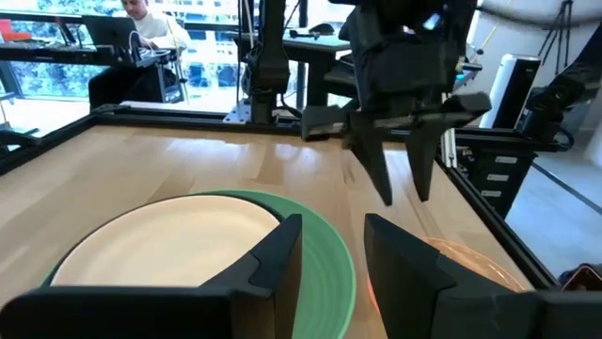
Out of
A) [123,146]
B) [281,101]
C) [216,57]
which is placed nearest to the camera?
[123,146]

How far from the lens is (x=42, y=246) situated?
0.339m

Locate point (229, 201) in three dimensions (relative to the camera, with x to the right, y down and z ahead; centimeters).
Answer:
(-8.2, 3.2, 33.9)

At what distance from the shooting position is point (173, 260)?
0.979ft

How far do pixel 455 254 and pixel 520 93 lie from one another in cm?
154.3

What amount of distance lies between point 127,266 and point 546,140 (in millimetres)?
784

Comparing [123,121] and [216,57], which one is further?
[216,57]

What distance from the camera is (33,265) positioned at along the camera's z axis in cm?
31.6

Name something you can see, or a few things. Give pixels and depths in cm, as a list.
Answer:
- seated person (150, 38): 208.0 cm

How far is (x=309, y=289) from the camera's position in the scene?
11.32 inches

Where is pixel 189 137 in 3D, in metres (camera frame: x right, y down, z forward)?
(-0.236, -0.074, 0.629)

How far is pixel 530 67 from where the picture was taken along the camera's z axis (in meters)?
1.434

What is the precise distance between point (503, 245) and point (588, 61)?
0.447 meters

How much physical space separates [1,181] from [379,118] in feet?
1.803

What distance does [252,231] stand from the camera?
1.066ft

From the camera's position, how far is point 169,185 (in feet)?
1.526

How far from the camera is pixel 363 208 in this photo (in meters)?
0.439
